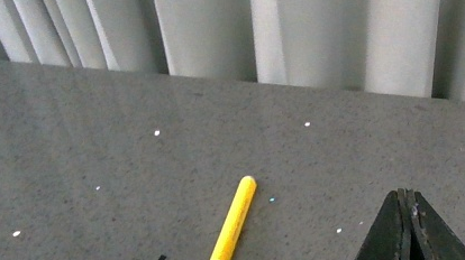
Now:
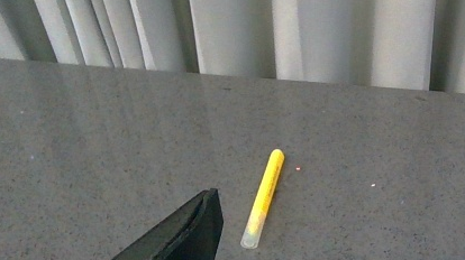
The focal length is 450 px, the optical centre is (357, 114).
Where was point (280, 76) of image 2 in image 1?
[260, 79]
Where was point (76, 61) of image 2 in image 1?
[29, 59]
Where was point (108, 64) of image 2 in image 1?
[65, 63]
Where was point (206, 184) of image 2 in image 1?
[160, 220]
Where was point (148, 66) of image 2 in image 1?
[110, 66]
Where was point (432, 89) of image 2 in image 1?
[435, 95]
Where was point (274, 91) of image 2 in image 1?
[252, 97]
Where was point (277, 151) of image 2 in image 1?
[248, 179]
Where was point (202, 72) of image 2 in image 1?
[172, 73]
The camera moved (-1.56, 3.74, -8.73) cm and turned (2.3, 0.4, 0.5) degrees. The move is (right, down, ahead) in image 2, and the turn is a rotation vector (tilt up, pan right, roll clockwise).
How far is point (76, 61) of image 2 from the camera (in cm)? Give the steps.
Match in image 1: (29, 59)
Lens distortion: too large to triangulate
Estimated depth ≈ 70.4 cm
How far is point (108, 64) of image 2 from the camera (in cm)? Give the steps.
Match in image 1: (65, 63)
Lens distortion: small
Without the rotation = (65, 63) rotated by (-2.3, -0.4, -0.5) degrees = (61, 84)
Disparity in x = 61 - 108 = -47 px
Pixels from centre = 61 - 357 = -296 px
Depth = (focal length * move right - pixels from centre * move ahead) / disparity = (450 * (-1.56) - (-296) * (-8.73)) / (-47) = (-702 - 2584.08) / (-47) = -3286.08 / (-47) = 69.9 cm
